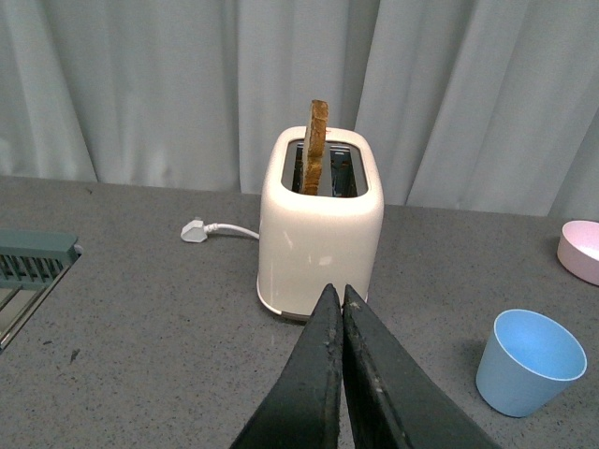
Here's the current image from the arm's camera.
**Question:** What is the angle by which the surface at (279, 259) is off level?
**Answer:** 89°

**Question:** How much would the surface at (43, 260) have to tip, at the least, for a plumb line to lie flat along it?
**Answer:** 12°

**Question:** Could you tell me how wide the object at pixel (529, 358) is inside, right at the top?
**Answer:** 2.8 inches

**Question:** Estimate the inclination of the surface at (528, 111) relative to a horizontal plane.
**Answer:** 89°

